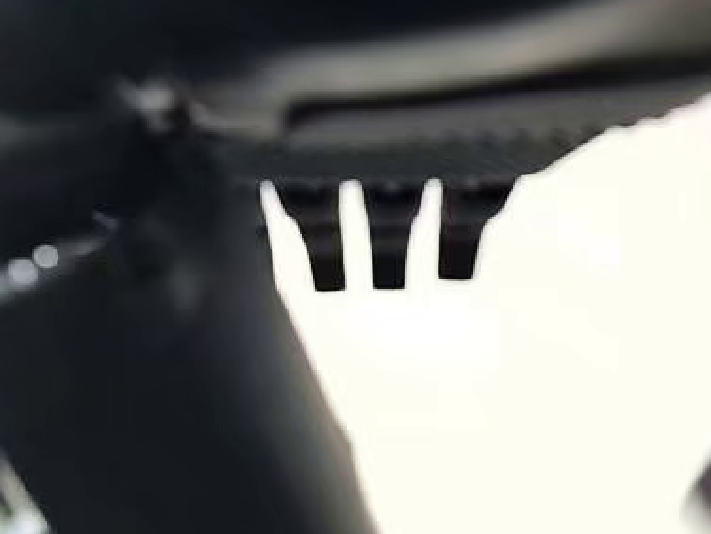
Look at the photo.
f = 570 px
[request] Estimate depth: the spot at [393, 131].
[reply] 0.067 m
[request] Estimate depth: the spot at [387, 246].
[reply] 0.133 m
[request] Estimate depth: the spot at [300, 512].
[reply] 0.089 m
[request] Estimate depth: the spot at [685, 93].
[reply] 0.063 m
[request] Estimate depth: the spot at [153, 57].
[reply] 0.056 m
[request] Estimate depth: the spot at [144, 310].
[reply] 0.070 m
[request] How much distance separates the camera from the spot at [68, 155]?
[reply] 0.062 m
